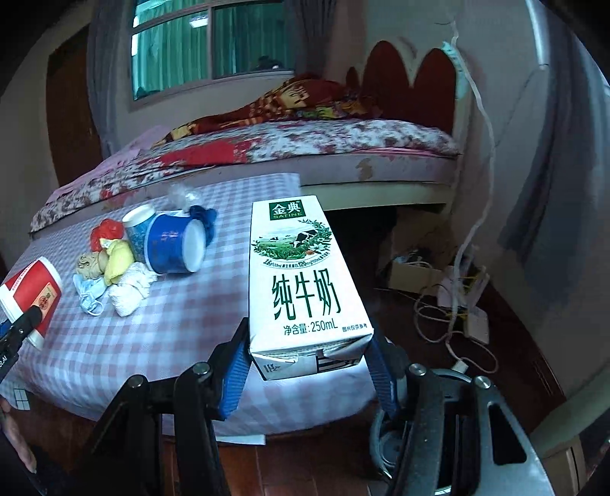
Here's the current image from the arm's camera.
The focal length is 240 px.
Looking through the camera, the glossy printed milk carton near x=305, y=275 is about 11.7 centimetres away.
Judging by eye, the checked cloth tablecloth near x=152, y=324 is 21.5 centimetres from the camera.
Of the spot at pixel x=115, y=279 and the spot at pixel x=150, y=99, the shallower in depth is the spot at pixel x=115, y=279.
From the checked cloth tablecloth near x=152, y=324 to the glossy printed milk carton near x=305, y=275 it is 20.8 centimetres.
Comparing the spot at pixel x=292, y=343 with the spot at pixel x=190, y=233, the object at greater depth is the spot at pixel x=190, y=233.
Taking depth into account, the spot at pixel x=115, y=279 and the spot at pixel x=150, y=99 are 216.4 centimetres apart.
The camera sees the spot at pixel x=336, y=67 at a depth of 150.4 centimetres.
